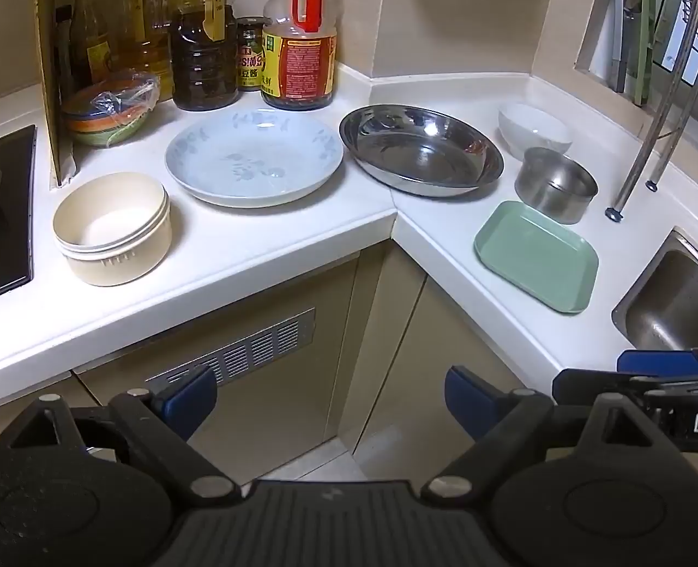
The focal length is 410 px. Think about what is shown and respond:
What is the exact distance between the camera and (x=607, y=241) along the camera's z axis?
18.36 inches

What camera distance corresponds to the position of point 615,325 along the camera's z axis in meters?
0.36

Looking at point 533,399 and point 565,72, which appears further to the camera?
point 565,72

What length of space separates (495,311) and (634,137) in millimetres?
616

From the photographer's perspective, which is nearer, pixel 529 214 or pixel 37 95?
pixel 529 214

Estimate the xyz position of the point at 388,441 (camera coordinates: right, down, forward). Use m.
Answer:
(0.079, 0.311, 0.754)

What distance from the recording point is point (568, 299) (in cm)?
37.6

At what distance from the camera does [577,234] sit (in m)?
0.47

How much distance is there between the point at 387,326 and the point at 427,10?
0.49m

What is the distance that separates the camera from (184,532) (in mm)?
47

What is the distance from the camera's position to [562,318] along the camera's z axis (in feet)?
1.19

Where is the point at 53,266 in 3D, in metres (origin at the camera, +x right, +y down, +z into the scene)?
(-0.292, -0.015, 0.325)

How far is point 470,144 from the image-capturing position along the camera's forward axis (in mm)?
524

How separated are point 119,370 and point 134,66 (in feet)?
1.58

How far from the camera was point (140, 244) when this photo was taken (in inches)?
12.04

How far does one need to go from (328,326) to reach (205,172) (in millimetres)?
267

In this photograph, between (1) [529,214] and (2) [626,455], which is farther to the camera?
(1) [529,214]
